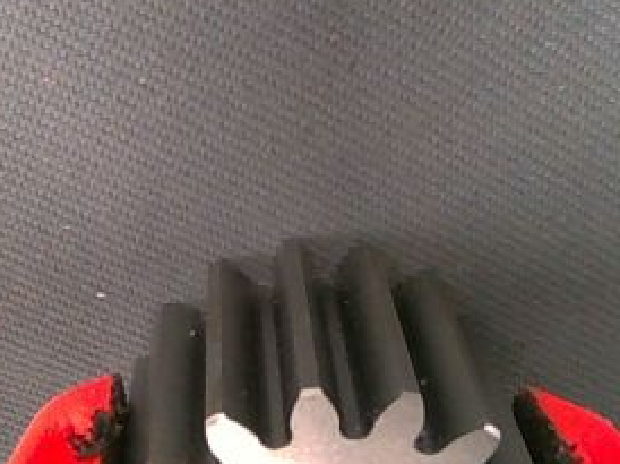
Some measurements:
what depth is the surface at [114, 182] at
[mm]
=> 87 mm or so.
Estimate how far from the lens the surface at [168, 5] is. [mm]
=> I'd estimate 78 mm.
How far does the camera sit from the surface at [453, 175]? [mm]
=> The camera is 91 mm from the surface at [453, 175].
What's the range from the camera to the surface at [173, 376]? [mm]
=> I'd say 85 mm.
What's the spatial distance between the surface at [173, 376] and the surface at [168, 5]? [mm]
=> I get 35 mm.
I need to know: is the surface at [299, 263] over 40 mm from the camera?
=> Yes.
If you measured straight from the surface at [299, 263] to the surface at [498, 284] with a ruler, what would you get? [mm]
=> About 23 mm apart.
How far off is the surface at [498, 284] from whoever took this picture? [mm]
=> Roughly 99 mm.
